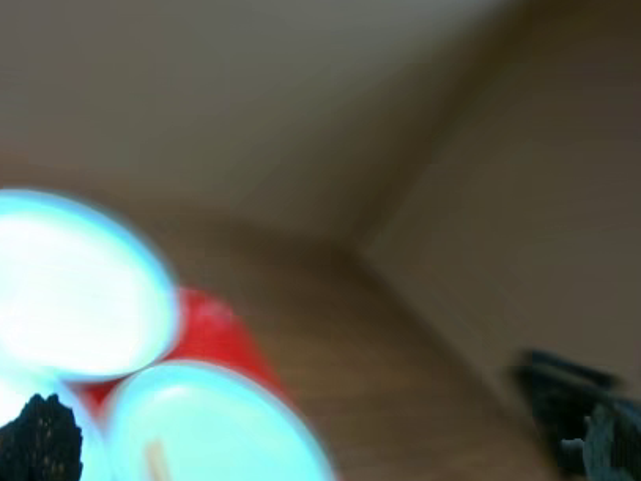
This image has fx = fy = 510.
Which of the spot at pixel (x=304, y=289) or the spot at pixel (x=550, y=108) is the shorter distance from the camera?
spot at pixel (x=304, y=289)

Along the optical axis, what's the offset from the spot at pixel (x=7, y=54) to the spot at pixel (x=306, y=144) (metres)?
0.331

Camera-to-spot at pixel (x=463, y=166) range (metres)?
1.008

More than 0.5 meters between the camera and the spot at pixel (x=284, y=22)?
Yes.

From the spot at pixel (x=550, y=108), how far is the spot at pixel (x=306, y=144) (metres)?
0.451

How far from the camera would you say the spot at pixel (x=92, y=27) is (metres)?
0.551

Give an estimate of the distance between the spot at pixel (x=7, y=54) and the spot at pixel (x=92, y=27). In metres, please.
0.088

